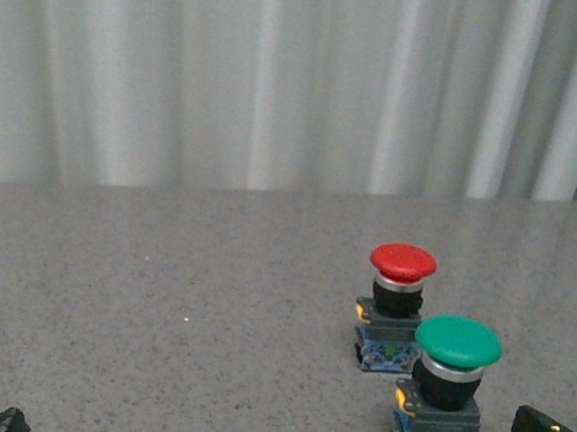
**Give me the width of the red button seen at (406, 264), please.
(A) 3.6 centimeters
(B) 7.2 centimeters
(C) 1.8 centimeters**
A

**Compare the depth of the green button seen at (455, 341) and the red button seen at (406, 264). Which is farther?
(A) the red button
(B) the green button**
A

